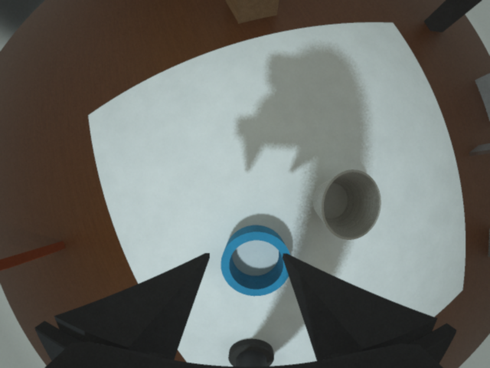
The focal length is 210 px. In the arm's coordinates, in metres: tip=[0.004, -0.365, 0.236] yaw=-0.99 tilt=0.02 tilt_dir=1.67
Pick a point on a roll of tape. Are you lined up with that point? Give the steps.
Roll of tape: pixel (252, 281)
Going straight down, the gripper lands at: (248, 218)
Gap right in the picture: about 0.007 m
Gap up in the picture: about -0.097 m
Picture right, in the arm's axes = (cos(yaw), sin(yaw)) = (cos(-0.99), sin(-0.99)) = (0.549, -0.836)
Picture up, in the arm's axes = (-sin(yaw), cos(yaw)) = (0.836, 0.549)
Move = gap right * picture right + gap up * picture up = 0.007 * (0.549, -0.836) + (-0.097) * (0.836, 0.549) = (-0.077, -0.059) m
New position = tip + move = (0.004, -0.365) + (-0.077, -0.059) = (-0.073, -0.424) m
Distance to move = sqrt((-0.077)^2 + (-0.059)^2) = 0.097 m
Lined up (within 0.02 m)? 0.097 >= 0.02, so no
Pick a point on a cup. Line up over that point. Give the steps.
Cup: pixel (348, 204)
Going straight down, the gripper lands at: (248, 218)
Gap right in the picture: about 0.164 m
Gap up in the picture: about 0.022 m
Picture right, in the arm's axes = (cos(yaw), sin(yaw)) = (cos(-0.99), sin(-0.99)) = (0.549, -0.836)
Picture up, in the arm's axes = (-sin(yaw), cos(yaw)) = (0.836, 0.549)
Move = gap right * picture right + gap up * picture up = 0.164 * (0.549, -0.836) + 0.022 * (0.836, 0.549) = (0.108, -0.125) m
New position = tip + move = (0.004, -0.365) + (0.108, -0.125) = (0.112, -0.490) m
Distance to move = sqrt(0.108^2 + (-0.125)^2) = 0.165 m
Lined up before the move (within 0.02 m)? 0.165 >= 0.02, so no
